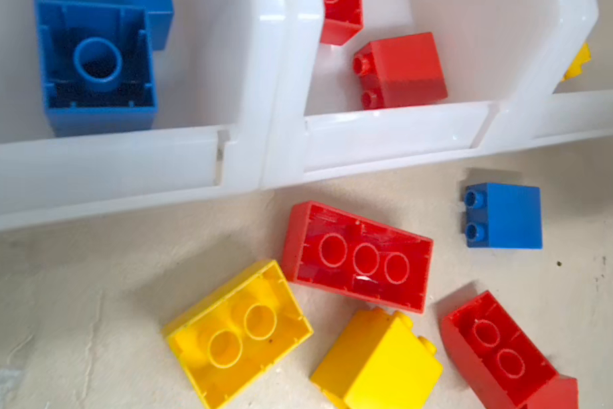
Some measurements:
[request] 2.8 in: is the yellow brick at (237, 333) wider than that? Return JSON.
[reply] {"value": false}
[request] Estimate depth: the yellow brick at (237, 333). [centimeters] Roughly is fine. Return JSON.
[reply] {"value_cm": 17}
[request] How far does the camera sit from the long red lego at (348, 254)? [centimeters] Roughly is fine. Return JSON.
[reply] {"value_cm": 19}
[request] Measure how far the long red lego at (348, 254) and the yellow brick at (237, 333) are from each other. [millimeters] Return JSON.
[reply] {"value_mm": 55}
